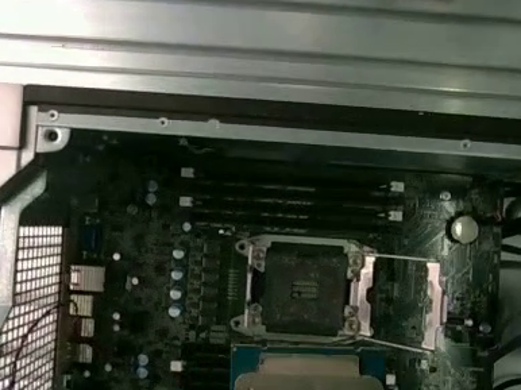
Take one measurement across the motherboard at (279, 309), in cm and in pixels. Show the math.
True size ≈ 29.9 cm
Endpoints: (70, 299), (493, 320)
Size in the image = sqrt((493 - 70)^2 + (320 - 299)^2) = 424 px
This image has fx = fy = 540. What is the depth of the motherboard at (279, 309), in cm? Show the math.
Depth = focal length * true size / size in the image = 540 * 29.9 / 424 = 38.1 cm
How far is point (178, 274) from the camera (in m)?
0.378
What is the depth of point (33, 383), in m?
0.314
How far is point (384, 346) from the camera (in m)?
0.388
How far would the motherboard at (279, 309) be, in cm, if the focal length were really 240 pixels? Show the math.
Depth = focal length * true size / size in the image = 240 * 29.9 / 424 = 16.9 cm
